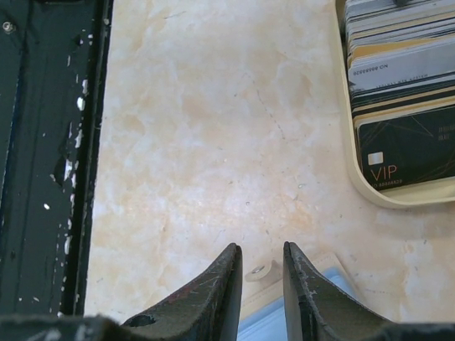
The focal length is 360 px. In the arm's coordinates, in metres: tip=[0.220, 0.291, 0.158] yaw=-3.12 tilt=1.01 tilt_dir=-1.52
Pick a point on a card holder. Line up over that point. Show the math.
Card holder: at (261, 338)
Spot straight below the gripper: (272, 252)
Offset right in the picture ≈ -0.008 m
Offset up in the picture ≈ -0.064 m
Picture right, in the arm's axes = (cos(yaw), sin(yaw)) = (cos(-3.12), sin(-3.12)) = (-1.000, -0.022)
Picture up, in the arm's axes = (-sin(yaw), cos(yaw)) = (0.022, -1.000)
Move = offset right * picture right + offset up * picture up = -0.008 * (-1.000, -0.022) + (-0.064) * (0.022, -1.000) = (0.007, 0.064) m
New position = tip + move = (0.220, 0.291) + (0.007, 0.064) = (0.227, 0.355) m
Distance to move = sqrt(0.007^2 + 0.064^2) = 0.064 m
Lined up before the move (within 0.02 m)? 0.064 >= 0.02, so no
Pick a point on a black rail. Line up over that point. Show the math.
Black rail: at (17, 166)
Spot straight below the gripper: (272, 252)
Offset right in the picture ≈ -0.225 m
Offset up in the picture ≈ 0.073 m
Picture right, in the arm's axes = (cos(yaw), sin(yaw)) = (cos(-3.12), sin(-3.12)) = (-1.000, -0.022)
Picture up, in the arm's axes = (-sin(yaw), cos(yaw)) = (0.022, -1.000)
Move = offset right * picture right + offset up * picture up = -0.225 * (-1.000, -0.022) + 0.073 * (0.022, -1.000) = (0.227, -0.068) m
New position = tip + move = (0.220, 0.291) + (0.227, -0.068) = (0.447, 0.223) m
Distance to move = sqrt(0.227^2 + (-0.068)^2) = 0.237 m
Lined up before the move (within 0.02 m)? 0.237 >= 0.02, so no
